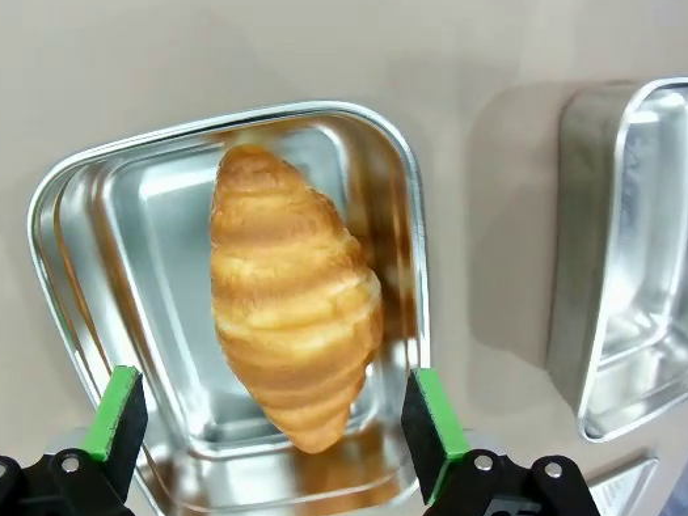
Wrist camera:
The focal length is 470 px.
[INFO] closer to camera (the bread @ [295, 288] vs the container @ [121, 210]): bread
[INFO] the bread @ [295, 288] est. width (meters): 0.062
